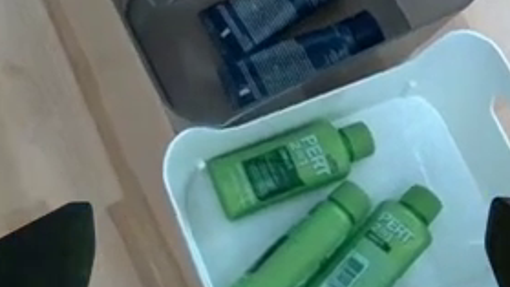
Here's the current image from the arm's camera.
### Along whichever side is longest, how long is the bright green little bottle seen at (300, 161), in millimeters?
100 millimeters

### Verify: width of the bright green little bottle seen at (300, 161) > 19 millimeters? Answer yes or no.
Yes

### Estimate the distance from the camera to the white tray seen at (423, 105). Report lengths in millimeters.
394 millimeters

### How far off is the bright green little bottle seen at (300, 161) from whoever took this picture, in millimeters?
348 millimeters

